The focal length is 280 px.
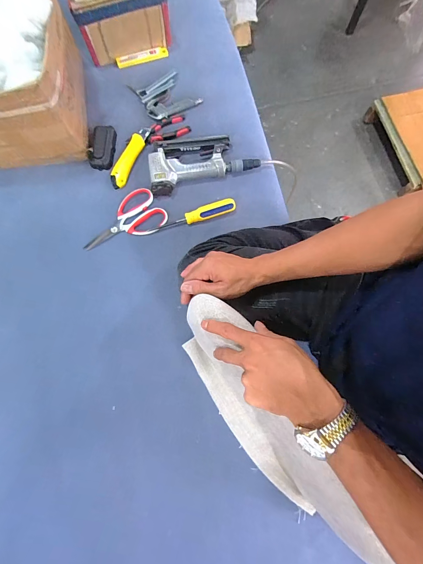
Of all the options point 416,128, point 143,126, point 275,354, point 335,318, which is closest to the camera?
point 275,354

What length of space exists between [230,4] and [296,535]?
7.208 feet

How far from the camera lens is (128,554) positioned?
0.49m

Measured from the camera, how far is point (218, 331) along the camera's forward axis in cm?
37.0

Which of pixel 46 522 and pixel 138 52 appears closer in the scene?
pixel 46 522

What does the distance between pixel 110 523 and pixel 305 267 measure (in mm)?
565

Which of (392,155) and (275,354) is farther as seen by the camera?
(392,155)

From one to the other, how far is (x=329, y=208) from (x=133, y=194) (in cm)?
120.5

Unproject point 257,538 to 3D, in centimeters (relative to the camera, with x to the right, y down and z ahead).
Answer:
(8.3, 46.2, 50.1)

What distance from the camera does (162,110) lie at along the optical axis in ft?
2.25

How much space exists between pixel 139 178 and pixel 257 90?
1422 mm

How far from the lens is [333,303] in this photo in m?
0.45

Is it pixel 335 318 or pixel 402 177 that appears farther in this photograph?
pixel 402 177

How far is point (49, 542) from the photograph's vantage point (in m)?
0.49

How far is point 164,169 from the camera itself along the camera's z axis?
2.023 ft

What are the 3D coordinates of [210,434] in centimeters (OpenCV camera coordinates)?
(-0.3, 30.1, 54.8)

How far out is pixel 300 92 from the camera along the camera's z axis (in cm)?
171.1

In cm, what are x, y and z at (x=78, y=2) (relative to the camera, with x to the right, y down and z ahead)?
(-28.4, -59.9, 59.5)

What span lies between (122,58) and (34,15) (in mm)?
269

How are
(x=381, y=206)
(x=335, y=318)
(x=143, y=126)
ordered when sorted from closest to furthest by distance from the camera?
(x=381, y=206) → (x=335, y=318) → (x=143, y=126)

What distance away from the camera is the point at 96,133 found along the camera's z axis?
0.66m

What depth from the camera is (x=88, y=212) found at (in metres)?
0.65

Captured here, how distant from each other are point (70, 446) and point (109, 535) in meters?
0.17
